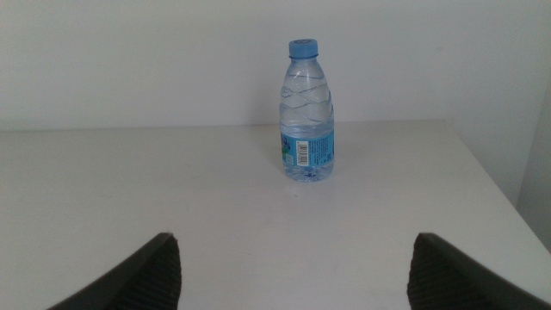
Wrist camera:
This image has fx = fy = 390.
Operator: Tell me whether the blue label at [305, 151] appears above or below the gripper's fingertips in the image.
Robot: above
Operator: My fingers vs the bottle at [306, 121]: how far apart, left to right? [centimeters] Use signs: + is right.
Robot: 2.9
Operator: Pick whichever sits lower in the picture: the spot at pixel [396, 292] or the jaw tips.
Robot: the spot at pixel [396, 292]
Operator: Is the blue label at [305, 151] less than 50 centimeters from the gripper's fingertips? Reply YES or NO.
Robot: YES
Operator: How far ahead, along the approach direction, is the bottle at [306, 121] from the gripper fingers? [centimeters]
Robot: 33.9
